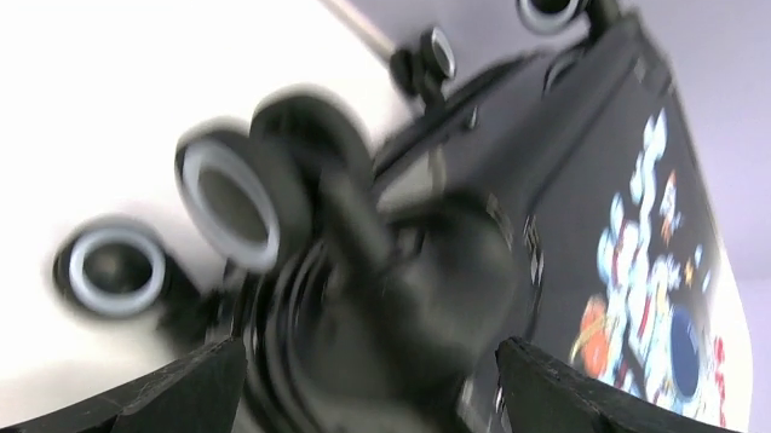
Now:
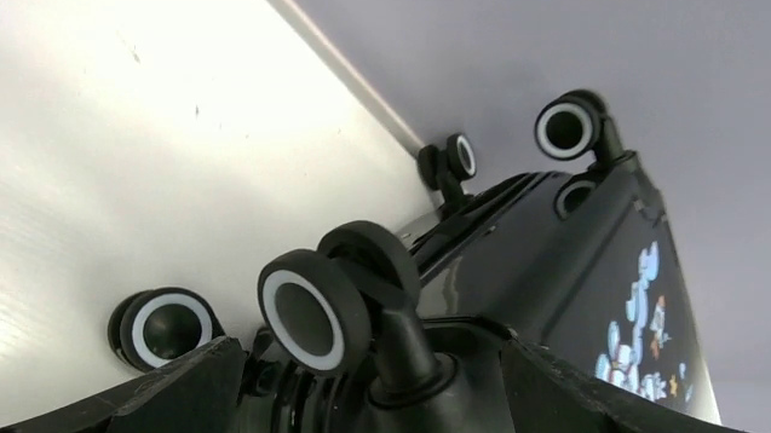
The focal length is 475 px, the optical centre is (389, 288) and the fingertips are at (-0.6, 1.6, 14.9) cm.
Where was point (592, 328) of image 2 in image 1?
[590, 202]
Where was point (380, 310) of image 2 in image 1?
[317, 183]
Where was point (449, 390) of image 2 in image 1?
[413, 273]
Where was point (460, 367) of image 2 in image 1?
[426, 249]
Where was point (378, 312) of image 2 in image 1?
[315, 186]
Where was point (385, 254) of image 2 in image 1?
[319, 122]
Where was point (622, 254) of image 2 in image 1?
[622, 124]
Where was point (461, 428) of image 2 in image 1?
[430, 314]
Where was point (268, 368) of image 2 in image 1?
[230, 296]
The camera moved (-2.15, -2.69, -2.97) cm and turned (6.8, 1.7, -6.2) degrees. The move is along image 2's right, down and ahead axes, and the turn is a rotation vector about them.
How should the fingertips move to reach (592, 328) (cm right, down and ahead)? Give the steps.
In image 1: (590, 202)
Lens distortion: small
Corrected for the turn = (590, 202) rotated by (-6.8, -1.7, 6.2) degrees = (576, 281)
Disparity in y = 281 − 328 = -47 px
Pixels from centre = 281 − 288 = -7 px
Depth = (focal length × move down − pixels from centre × move ahead) / disparity = (475 × (-2.69) − (-7) × (-2.97)) / (-47) = (-1277.75 − 20.79) / (-47) = -1298.54 / (-47) = 27.6 cm
Right of the camera = (x − centre x) × depth / focal length = (592 − 389) × 27.6 / 475 = 11.8 cm
Down from the camera = (y − centre y) × depth / focal length = (328 − 288) × 27.6 / 475 = 2.3 cm
Offset = (right, down, depth) − fingertips = (11.8, 2.3, 27.6) − (-0.6, 1.6, 14.9) = (12.4, 0.7, 12.7) cm
If I closed now, would that point be between the fingertips? no
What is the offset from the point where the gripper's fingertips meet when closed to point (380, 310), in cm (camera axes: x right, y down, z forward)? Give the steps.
In image 1: (317, 183)
Lens distortion: small
Corrected for the turn = (317, 183) rotated by (-6.8, -1.7, 6.2) degrees = (313, 233)
Disparity in y = 233 − 310 = -77 px
Pixels from centre = 233 − 288 = -55 px
Depth = (focal length × move down − pixels from centre × move ahead) / disparity = (475 × (-2.69) − (-55) × (-2.97)) / (-77) = (-1277.75 − 163.35) / (-77) = -1441.1 / (-77) = 18.7 cm
Right of the camera = (x − centre x) × depth / focal length = (380 − 389) × 18.7 / 475 = -0.4 cm
Down from the camera = (y − centre y) × depth / focal length = (310 − 288) × 18.7 / 475 = 0.9 cm
Offset = (right, down, depth) − fingertips = (-0.4, 0.9, 18.7) − (-0.6, 1.6, 14.9) = (0.2, -0.7, 3.8) cm
If I closed now, would that point be between the fingertips? no
